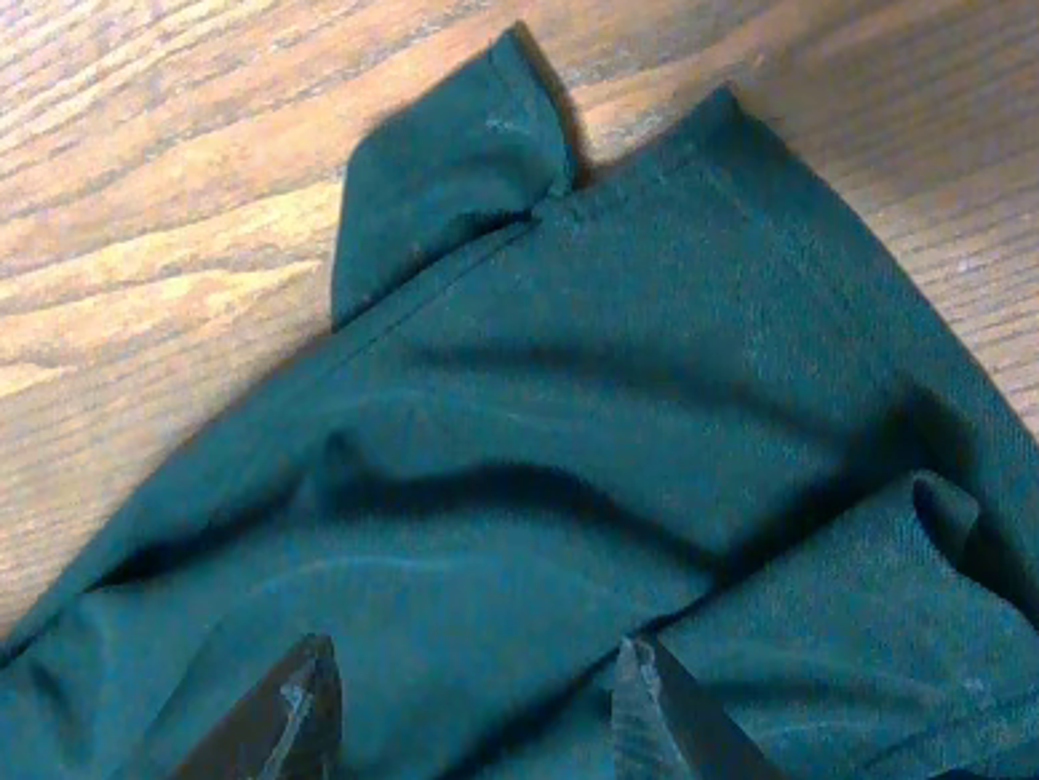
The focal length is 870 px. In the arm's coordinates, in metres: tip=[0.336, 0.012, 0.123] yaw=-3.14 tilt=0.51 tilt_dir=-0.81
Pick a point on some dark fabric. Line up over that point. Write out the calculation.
Dark fabric: pixel (642, 420)
Spot straight below the gripper: (668, 496)
Error right in the picture ≈ -0.008 m
Error up in the picture ≈ 0.018 m
Picture right, in the arm's axes = (cos(yaw), sin(yaw)) = (cos(-3.14), sin(-3.14)) = (-1.000, -0.002)
Picture up, in the arm's axes = (-sin(yaw), cos(yaw)) = (0.002, -1.000)
Move = error right · picture right + error up · picture up = -0.008 · (-1.000, -0.002) + 0.018 · (0.002, -1.000) = (0.008, -0.018) m
Goal = tip + move = (0.336, 0.012) + (0.008, -0.018) = (0.344, -0.006) m
Distance to move = √(0.008² + (-0.018)²) = 0.01970 m
Lined up before the move (within 0.02 m)? 0.01970 < 0.02, so yes
